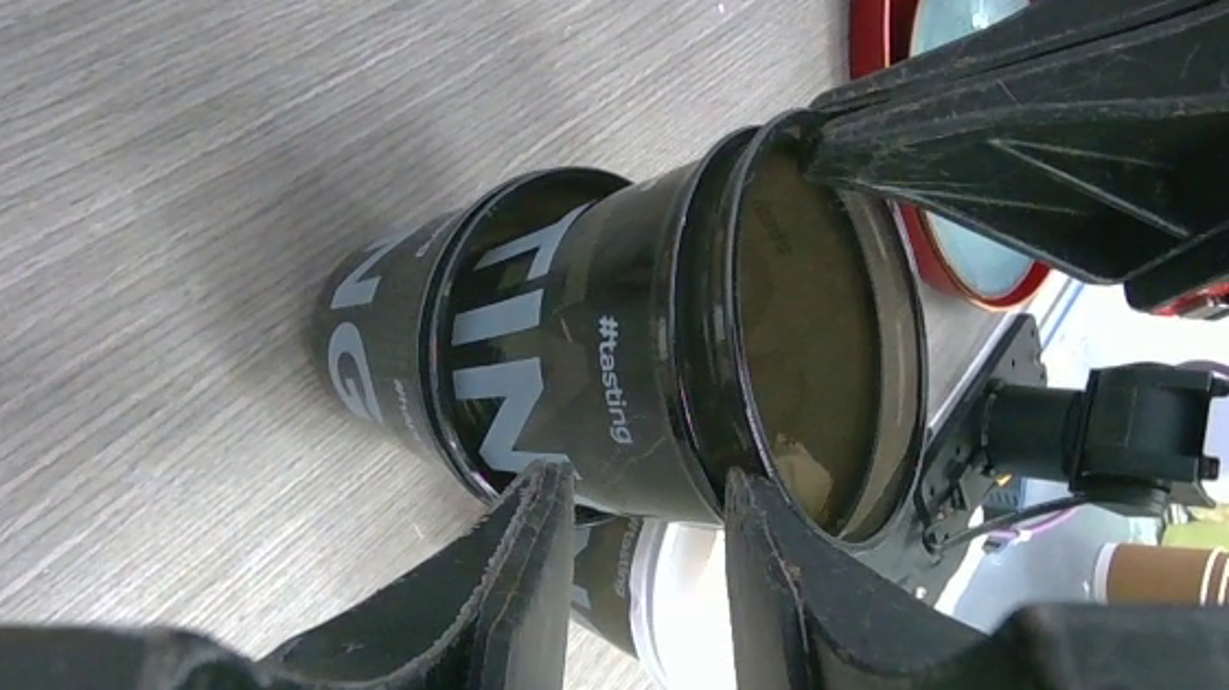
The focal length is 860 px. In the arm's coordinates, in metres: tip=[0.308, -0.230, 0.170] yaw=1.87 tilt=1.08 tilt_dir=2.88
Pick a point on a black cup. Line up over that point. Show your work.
Black cup: at (704, 320)
Spot straight below the gripper: (638, 474)
Gap right in the image ≈ 0.002 m
Gap up in the image ≈ 0.027 m
Image right, in the arm's axes = (cos(yaw), sin(yaw)) = (cos(1.87), sin(1.87)) = (-0.295, 0.956)
Image up, in the arm's axes = (-sin(yaw), cos(yaw)) = (-0.956, -0.295)
Move = gap right × image right + gap up × image up = 0.002 × (-0.295, 0.956) + 0.027 × (-0.956, -0.295) = (-0.026, -0.006) m
New position = tip + move = (0.308, -0.230) + (-0.026, -0.006) = (0.282, -0.236) m
Length of the move = √((-0.026)² + (-0.006)²) = 0.027 m
Lined up already (within 0.02 m)? 0.027 ≥ 0.02, so no
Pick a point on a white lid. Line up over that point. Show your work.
White lid: at (680, 616)
Spot straight below the gripper: (638, 474)
Gap right in the image ≈ 0.070 m
Gap up in the image ≈ -0.054 m
Image right, in the arm's axes = (cos(yaw), sin(yaw)) = (cos(1.87), sin(1.87)) = (-0.295, 0.956)
Image up, in the arm's axes = (-sin(yaw), cos(yaw)) = (-0.956, -0.295)
Move = gap right × image right + gap up × image up = 0.070 × (-0.295, 0.956) + (-0.054) × (-0.956, -0.295) = (0.031, 0.083) m
New position = tip + move = (0.308, -0.230) + (0.031, 0.083) = (0.339, -0.147) m
Length of the move = √(0.031² + 0.083²) = 0.089 m
Lined up already (within 0.02 m)? 0.089 ≥ 0.02, so no
